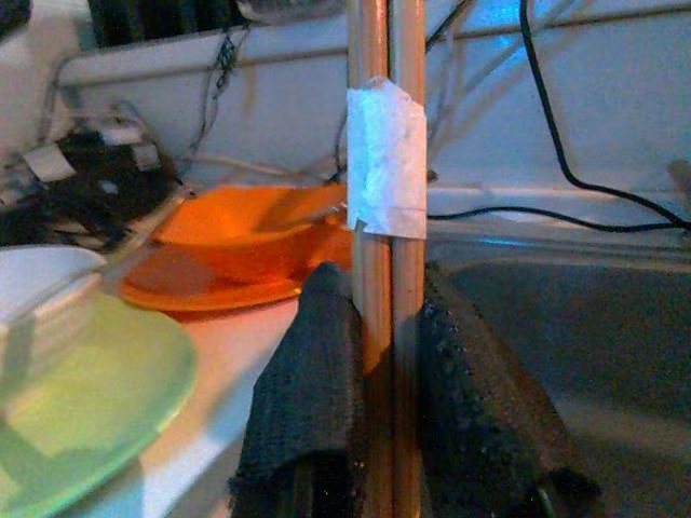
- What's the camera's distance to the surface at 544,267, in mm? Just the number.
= 366
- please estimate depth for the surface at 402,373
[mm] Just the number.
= 79
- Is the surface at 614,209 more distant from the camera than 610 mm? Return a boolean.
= false
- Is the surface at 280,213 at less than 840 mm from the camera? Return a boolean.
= true
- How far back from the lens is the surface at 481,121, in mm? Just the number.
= 441
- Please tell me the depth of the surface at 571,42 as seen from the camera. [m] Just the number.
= 0.38
